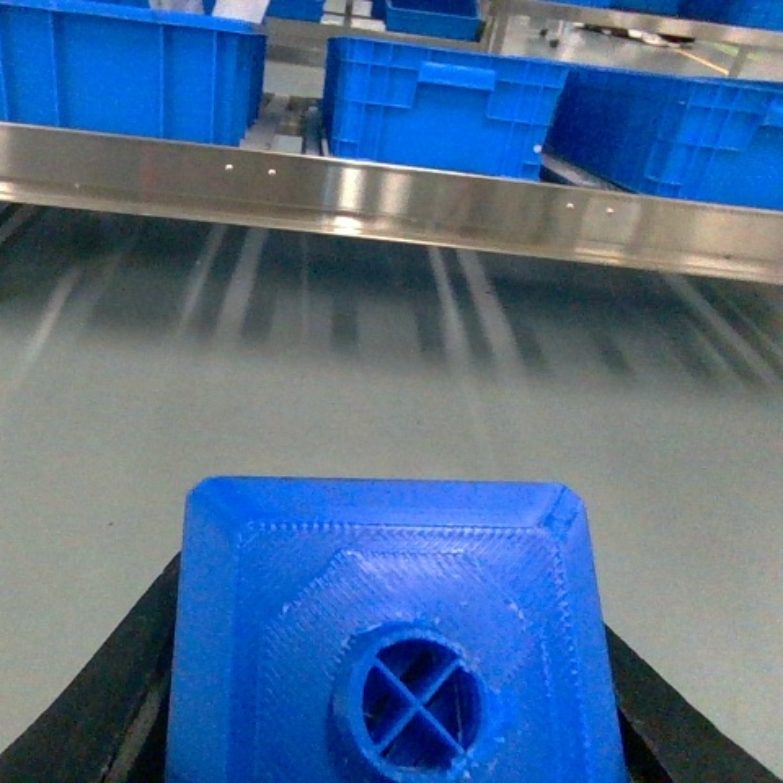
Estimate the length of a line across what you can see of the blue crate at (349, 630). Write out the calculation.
Actual size ≈ 4.4 cm
Opposite edges: (176, 630), (602, 630)
Size in the image = 602 - 176 = 426 px
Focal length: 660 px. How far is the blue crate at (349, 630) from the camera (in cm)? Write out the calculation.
Distance = focal length · actual size / size in the image = 660 · 4.4 / 426 = 6.8 cm
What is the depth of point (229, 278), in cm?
138.0
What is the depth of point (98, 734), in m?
0.062
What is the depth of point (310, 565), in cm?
6.5
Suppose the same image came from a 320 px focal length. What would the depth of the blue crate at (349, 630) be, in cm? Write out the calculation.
Distance = focal length · actual size / size in the image = 320 · 4.4 / 426 = 3.3 cm
